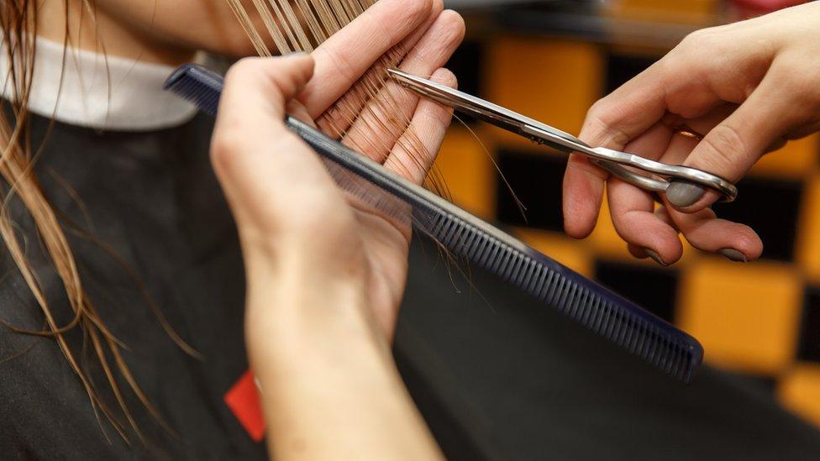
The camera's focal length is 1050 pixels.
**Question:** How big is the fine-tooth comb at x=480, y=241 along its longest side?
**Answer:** 7.8 inches

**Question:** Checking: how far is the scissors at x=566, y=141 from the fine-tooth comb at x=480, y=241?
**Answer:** 2.5 inches

